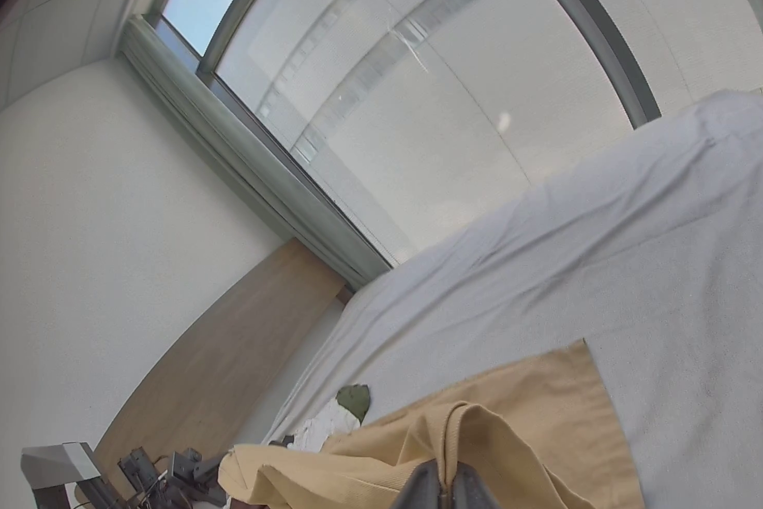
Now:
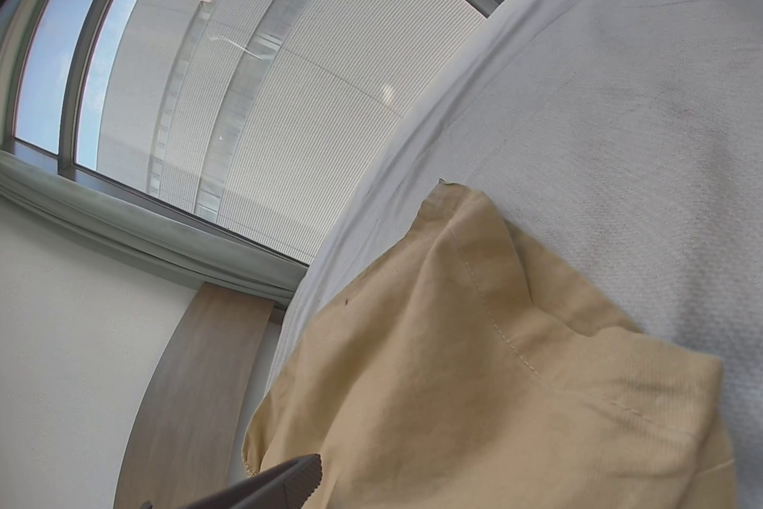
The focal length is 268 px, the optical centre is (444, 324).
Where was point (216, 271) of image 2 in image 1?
[310, 234]
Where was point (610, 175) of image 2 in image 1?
[660, 401]
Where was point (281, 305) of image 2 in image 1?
[351, 286]
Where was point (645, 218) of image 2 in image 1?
[661, 432]
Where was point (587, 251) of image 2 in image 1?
[634, 432]
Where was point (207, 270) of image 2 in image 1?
[302, 230]
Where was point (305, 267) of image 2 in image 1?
[387, 266]
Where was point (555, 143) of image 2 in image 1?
[647, 360]
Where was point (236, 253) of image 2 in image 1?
[334, 228]
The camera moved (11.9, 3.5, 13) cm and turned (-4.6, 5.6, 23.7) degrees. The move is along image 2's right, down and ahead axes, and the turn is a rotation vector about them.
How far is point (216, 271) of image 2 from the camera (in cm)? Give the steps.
Match in image 1: (310, 234)
Lens distortion: too large to triangulate
Depth by eye: about 100.4 cm
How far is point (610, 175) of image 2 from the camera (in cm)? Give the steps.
Match in image 1: (660, 401)
Lens distortion: too large to triangulate
Depth by eye: about 9.2 cm
